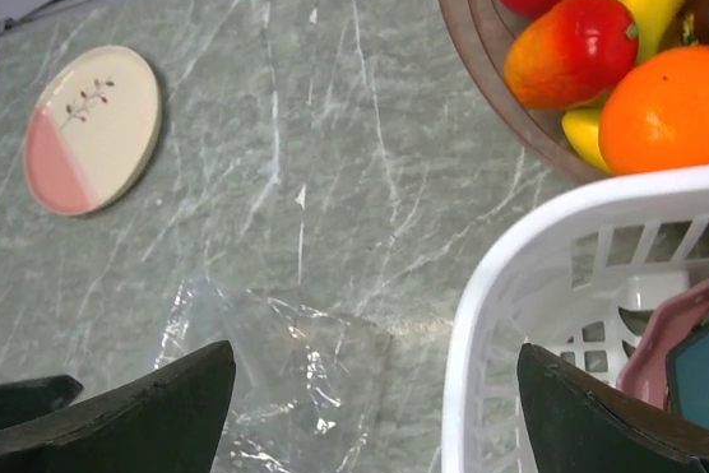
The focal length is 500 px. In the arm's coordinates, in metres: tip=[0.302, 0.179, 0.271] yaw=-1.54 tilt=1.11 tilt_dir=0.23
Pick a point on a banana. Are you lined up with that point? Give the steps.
Banana: at (659, 10)
Where the gripper would land if lowered vertically: (455, 371)
Gap right in the image ≈ 0.110 m
Gap up in the image ≈ 0.200 m
Image right, in the arm's axes = (cos(yaw), sin(yaw)) = (cos(-1.54), sin(-1.54)) = (0.031, -1.000)
Image up, in the arm's axes = (-sin(yaw), cos(yaw)) = (1.000, 0.031)
Move = gap right · image right + gap up · image up = 0.110 · (0.031, -1.000) + 0.200 · (1.000, 0.031) = (0.203, -0.104) m
New position = tip + move = (0.302, 0.179) + (0.203, -0.104) = (0.505, 0.075) m
Length of the move = √(0.203² + (-0.104)²) = 0.228 m
Lined up (within 0.02 m)? 0.228 ≥ 0.02, so no
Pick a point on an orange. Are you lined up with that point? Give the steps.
Orange: at (696, 105)
Where the gripper would land if lowered vertically: (455, 371)
Gap right in the image ≈ 0.113 m
Gap up in the image ≈ 0.115 m
Image right, in the arm's axes = (cos(yaw), sin(yaw)) = (cos(-1.54), sin(-1.54)) = (0.031, -1.000)
Image up, in the arm's axes = (-sin(yaw), cos(yaw)) = (1.000, 0.031)
Move = gap right · image right + gap up · image up = 0.113 · (0.031, -1.000) + 0.115 · (1.000, 0.031) = (0.119, -0.109) m
New position = tip + move = (0.302, 0.179) + (0.119, -0.109) = (0.421, 0.070) m
Length of the move = √(0.119² + (-0.109)²) = 0.161 m
Lined up (within 0.02 m)? 0.161 ≥ 0.02, so no
